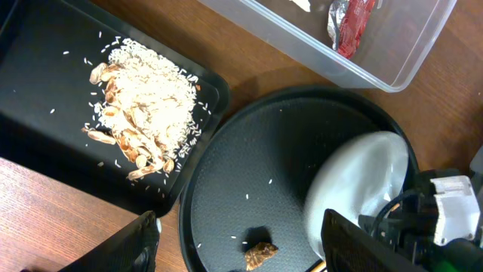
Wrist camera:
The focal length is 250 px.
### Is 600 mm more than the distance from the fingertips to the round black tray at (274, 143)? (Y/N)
Y

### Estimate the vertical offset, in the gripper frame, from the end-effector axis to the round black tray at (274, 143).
down by 87 mm

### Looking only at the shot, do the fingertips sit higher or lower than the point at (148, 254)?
higher

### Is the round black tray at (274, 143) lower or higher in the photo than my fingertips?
higher

